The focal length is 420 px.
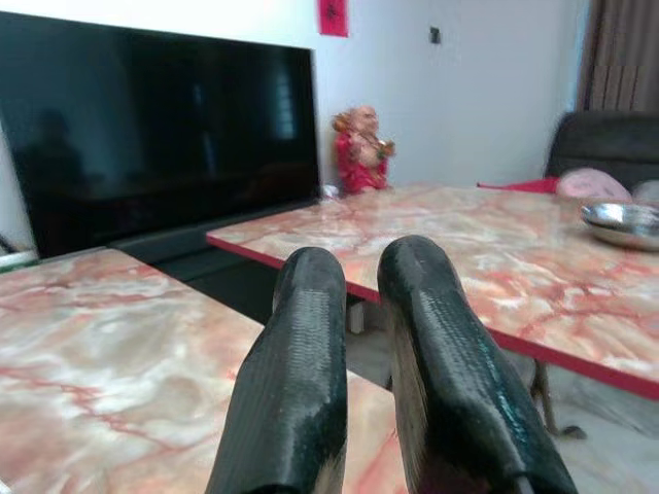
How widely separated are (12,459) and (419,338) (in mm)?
394

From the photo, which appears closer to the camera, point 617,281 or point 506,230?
point 617,281

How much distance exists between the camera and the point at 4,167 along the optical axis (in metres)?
1.115

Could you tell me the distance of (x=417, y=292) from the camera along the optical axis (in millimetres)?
80

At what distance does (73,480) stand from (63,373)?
16.4 cm

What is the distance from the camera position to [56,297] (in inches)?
24.50

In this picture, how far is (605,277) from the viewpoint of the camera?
0.615m

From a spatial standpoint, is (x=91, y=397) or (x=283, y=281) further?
(x=91, y=397)

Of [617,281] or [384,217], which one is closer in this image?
[617,281]

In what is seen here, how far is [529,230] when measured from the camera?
34.28 inches

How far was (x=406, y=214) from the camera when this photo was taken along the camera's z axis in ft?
3.432

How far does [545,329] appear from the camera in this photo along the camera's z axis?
1.582ft

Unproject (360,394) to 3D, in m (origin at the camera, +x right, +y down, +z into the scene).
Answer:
(0.025, 0.135, 0.370)

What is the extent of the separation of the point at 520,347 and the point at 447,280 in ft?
1.454

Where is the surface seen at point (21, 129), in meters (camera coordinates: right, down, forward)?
(-0.766, -0.280, 1.015)

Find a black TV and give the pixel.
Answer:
(154,125)

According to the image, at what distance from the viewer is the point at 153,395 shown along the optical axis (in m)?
0.384

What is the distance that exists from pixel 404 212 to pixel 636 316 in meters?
0.622
